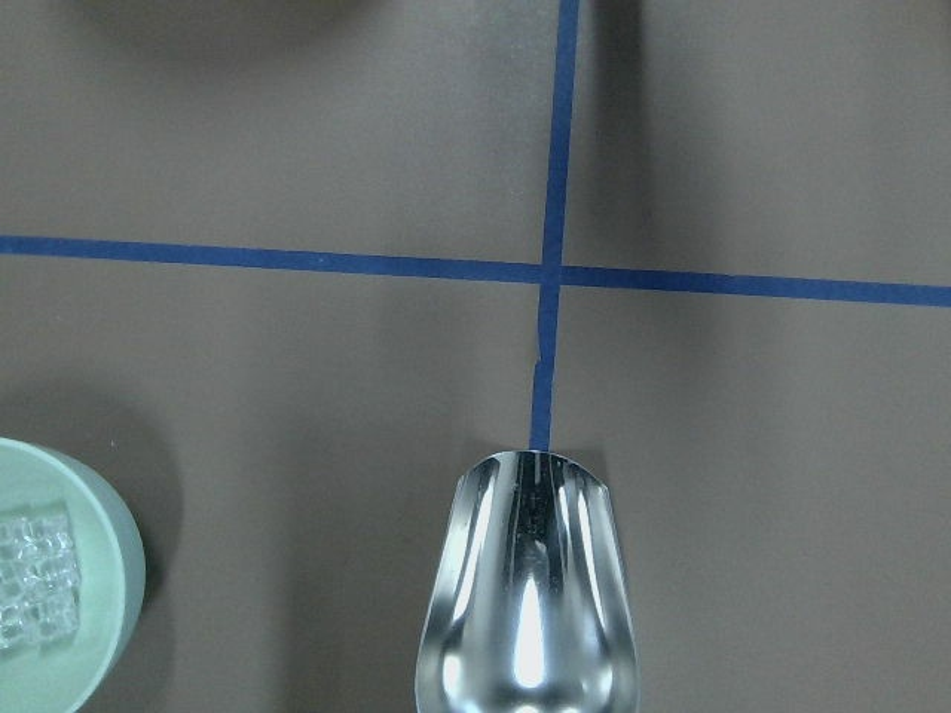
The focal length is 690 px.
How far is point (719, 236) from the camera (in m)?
0.348
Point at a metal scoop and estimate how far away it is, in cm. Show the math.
Pixel: (526, 632)
Opposite edges: (436, 582), (623, 582)
Apparent size = 623 − 436 = 187 px
Real size ≈ 8.8 cm
Distance from the camera = focal length × real size ÷ apparent size = 690 × 8.8 ÷ 187 = 32.5 cm
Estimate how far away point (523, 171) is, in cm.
35.6
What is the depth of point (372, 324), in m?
0.357
